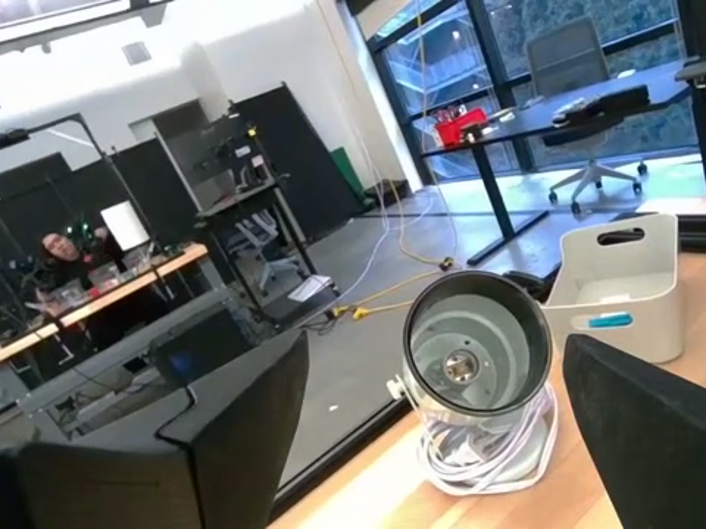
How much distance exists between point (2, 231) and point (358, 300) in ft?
7.593

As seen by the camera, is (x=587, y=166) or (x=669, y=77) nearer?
(x=669, y=77)

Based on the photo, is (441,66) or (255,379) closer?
(255,379)

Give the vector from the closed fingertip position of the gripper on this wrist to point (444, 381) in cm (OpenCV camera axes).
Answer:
(6.5, 8.5, 31.5)

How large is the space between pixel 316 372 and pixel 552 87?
2496mm

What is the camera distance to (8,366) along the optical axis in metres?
2.684

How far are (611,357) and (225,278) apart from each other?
345.2 cm

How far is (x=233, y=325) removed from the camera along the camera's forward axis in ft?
9.527

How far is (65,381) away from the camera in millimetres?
2730

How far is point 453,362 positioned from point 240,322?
2.709 meters

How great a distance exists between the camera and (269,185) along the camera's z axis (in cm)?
330.7

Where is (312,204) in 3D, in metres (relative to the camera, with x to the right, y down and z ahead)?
(-0.432, -0.653, 5.302)

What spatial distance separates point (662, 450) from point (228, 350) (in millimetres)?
2970

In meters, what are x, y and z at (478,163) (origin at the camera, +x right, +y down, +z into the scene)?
(0.828, -0.659, 3.071)

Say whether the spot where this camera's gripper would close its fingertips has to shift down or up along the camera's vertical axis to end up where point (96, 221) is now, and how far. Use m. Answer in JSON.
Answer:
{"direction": "up", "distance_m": 0.272}

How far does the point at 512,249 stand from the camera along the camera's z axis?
3053 millimetres

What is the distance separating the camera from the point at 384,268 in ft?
12.149

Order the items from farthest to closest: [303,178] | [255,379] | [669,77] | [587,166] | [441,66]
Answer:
[303,178] > [441,66] > [587,166] > [669,77] > [255,379]

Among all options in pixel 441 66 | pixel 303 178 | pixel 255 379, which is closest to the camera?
pixel 255 379

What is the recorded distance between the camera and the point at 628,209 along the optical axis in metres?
2.794

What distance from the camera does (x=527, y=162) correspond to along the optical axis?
422.1 cm

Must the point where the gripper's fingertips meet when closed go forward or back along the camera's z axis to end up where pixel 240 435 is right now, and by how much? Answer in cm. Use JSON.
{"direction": "back", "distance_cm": 3.5}

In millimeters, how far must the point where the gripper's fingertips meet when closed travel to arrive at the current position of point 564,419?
403

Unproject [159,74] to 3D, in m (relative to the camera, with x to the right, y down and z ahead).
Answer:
(-1.681, -1.666, 4.298)

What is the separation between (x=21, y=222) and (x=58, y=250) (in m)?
0.513

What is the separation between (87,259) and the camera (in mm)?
2974

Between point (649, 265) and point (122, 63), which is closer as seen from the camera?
point (649, 265)
